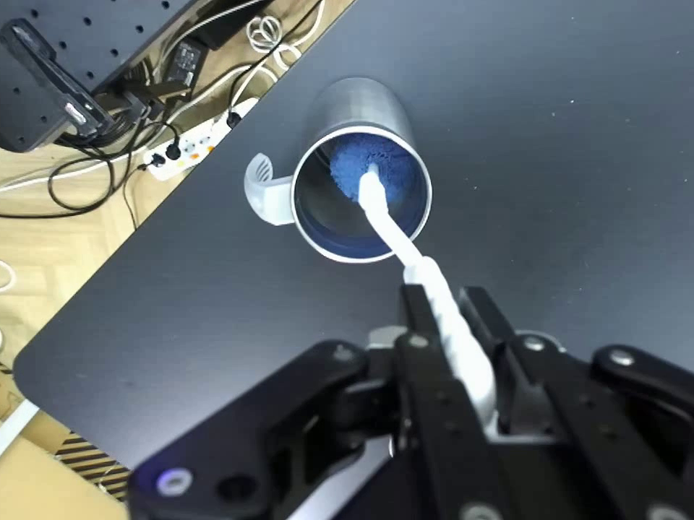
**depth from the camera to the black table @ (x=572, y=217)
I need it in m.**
About 0.563 m

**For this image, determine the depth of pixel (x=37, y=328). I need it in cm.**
About 151.5 cm

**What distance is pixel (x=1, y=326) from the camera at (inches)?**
About 59.4 in

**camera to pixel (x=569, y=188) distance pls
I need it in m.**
About 0.549 m

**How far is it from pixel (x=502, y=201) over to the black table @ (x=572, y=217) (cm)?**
About 7.9 cm

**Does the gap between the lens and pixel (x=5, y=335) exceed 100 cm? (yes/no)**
Yes

